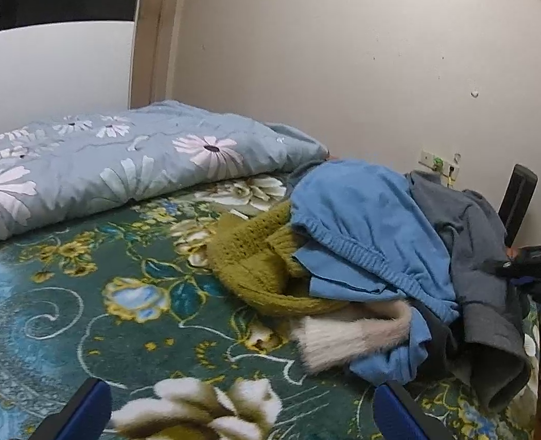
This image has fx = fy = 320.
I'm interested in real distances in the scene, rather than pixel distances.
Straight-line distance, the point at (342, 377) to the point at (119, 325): 23.0 centimeters.
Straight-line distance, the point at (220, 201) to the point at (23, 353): 43.2 centimeters.
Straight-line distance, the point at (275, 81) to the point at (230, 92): 52.4 centimeters.
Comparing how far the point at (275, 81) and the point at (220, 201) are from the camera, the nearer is the point at (220, 201).
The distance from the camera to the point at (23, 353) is 22.0 centimeters.
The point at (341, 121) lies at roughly 210.8 centimeters from the camera.
